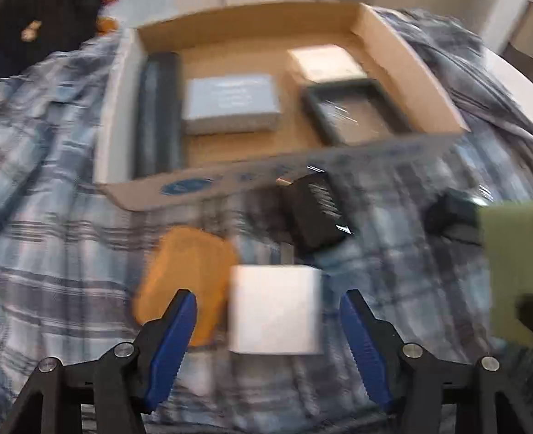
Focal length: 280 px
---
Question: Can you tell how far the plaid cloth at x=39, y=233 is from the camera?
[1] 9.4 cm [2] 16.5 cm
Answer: [2] 16.5 cm

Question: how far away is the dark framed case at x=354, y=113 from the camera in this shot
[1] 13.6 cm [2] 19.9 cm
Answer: [2] 19.9 cm

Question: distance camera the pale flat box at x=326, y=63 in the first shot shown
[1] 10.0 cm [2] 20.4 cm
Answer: [2] 20.4 cm

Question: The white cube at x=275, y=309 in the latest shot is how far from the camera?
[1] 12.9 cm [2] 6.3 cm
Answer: [1] 12.9 cm

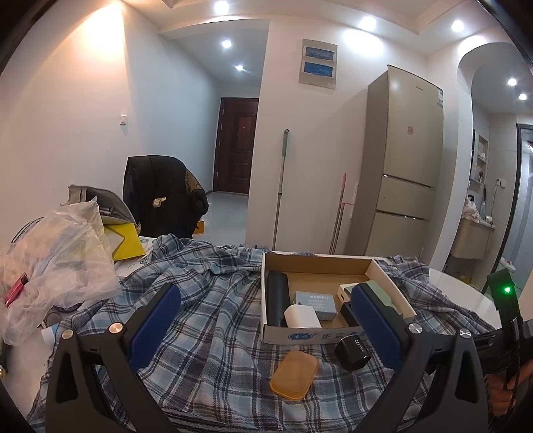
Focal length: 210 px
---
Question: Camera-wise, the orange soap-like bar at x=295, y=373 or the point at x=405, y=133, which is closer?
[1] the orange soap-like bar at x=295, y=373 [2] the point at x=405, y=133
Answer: [1] the orange soap-like bar at x=295, y=373

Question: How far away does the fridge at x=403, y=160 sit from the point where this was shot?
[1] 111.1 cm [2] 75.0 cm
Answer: [1] 111.1 cm

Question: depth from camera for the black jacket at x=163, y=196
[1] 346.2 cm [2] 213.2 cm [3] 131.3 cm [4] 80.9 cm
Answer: [3] 131.3 cm

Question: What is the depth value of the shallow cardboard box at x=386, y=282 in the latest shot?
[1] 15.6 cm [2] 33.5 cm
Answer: [2] 33.5 cm

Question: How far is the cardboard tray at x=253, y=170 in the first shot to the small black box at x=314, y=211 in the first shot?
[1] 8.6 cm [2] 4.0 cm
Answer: [2] 4.0 cm

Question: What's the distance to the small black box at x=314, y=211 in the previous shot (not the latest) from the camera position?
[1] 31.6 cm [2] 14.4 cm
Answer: [2] 14.4 cm

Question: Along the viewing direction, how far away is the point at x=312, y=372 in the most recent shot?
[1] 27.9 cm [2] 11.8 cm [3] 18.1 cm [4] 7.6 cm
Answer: [3] 18.1 cm

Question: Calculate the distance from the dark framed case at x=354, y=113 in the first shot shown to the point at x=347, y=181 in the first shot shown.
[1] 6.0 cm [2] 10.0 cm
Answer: [1] 6.0 cm

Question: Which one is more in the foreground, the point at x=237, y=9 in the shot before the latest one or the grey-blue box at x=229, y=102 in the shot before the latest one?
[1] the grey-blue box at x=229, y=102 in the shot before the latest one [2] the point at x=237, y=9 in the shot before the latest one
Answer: [1] the grey-blue box at x=229, y=102 in the shot before the latest one

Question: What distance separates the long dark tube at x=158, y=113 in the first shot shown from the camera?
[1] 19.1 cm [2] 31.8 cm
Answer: [1] 19.1 cm

